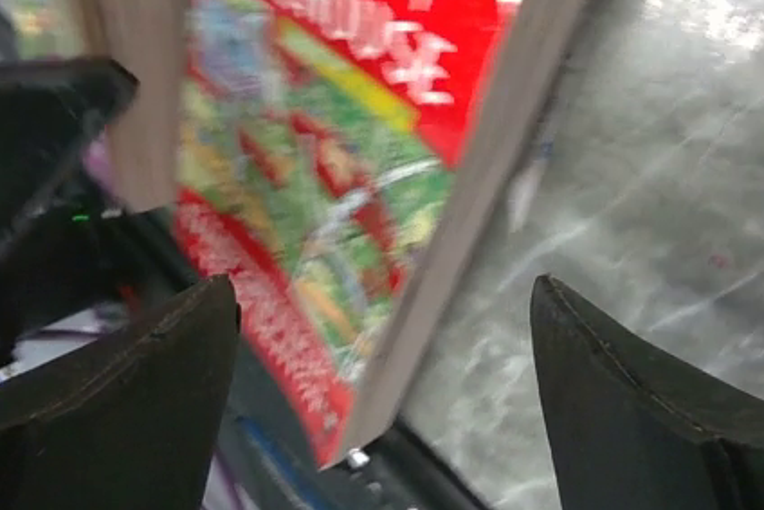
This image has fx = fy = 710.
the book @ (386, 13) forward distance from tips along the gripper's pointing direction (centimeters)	5.9
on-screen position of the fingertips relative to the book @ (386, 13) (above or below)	below
